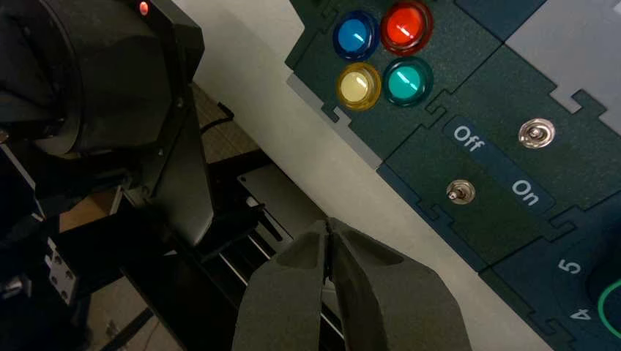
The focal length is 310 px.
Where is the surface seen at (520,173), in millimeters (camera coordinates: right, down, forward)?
(128, 0, 188)

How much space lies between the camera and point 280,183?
57.6cm

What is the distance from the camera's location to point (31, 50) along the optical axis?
8.86 inches

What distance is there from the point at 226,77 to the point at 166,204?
0.570 ft

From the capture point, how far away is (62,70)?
220 mm

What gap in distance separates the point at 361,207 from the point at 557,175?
7.44 inches

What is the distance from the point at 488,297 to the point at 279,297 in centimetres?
29.8

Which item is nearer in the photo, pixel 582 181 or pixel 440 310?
pixel 440 310

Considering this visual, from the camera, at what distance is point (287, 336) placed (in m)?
0.069

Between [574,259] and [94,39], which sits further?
[94,39]

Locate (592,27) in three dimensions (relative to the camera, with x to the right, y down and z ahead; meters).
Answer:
(0.145, -0.075, 0.159)

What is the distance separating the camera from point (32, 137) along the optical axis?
227mm

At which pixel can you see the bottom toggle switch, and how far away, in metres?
(460,191), 0.205 metres

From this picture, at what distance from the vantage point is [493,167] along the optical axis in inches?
7.64

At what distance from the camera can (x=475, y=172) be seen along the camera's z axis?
20.0 centimetres

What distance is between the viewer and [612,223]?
172mm

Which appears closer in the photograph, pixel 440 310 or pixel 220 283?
pixel 440 310

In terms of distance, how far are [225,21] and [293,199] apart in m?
0.305
